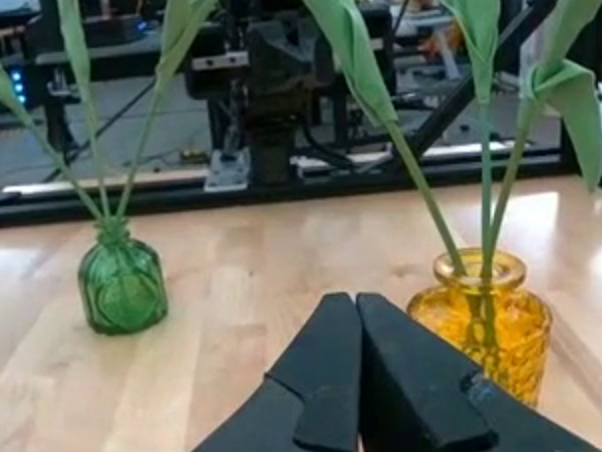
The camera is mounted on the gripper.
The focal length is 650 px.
What's the end-to-end length of the green vase? No need to be exact. Answer in a sentence. -> I'd put the green vase at 89 millimetres.
Is the green vase's width under 25 millimetres? (Y/N) -> N
Tell me which of the stem located at (395, 129) and the green vase sits nearer to the lens. Answer in a sentence. -> The stem sits closer.
